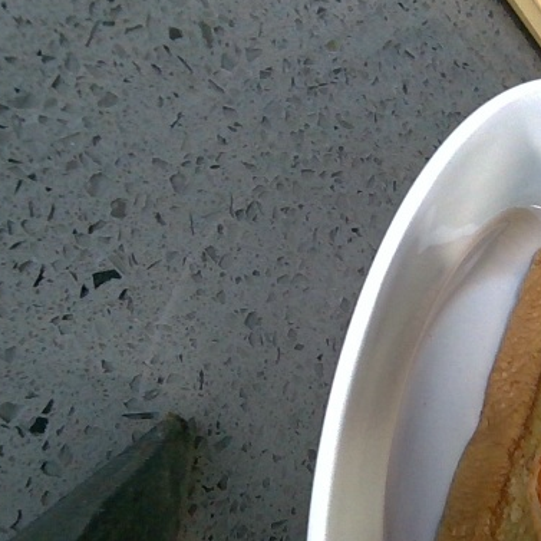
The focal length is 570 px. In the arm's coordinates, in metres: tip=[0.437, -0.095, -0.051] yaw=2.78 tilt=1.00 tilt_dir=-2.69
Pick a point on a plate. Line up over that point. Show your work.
Plate: at (375, 401)
Where the gripper would land: (383, 439)
Offset right in the image ≈ -0.007 m
Offset up in the image ≈ 0.007 m
Image right, in the arm's axes = (cos(yaw), sin(yaw)) = (cos(2.78), sin(2.78)) = (-0.935, 0.354)
Image up, in the arm's axes = (-sin(yaw), cos(yaw)) = (-0.354, -0.935)
Move = offset right × image right + offset up × image up = -0.007 × (-0.935, 0.354) + 0.007 × (-0.354, -0.935) = (0.004, -0.009) m
New position = tip + move = (0.437, -0.095) + (0.004, -0.009) = (0.441, -0.104) m
Distance to move = √(0.004² + (-0.009)²) = 0.010 m
Lined up already (within 0.02 m)? 0.010 < 0.02, so yes
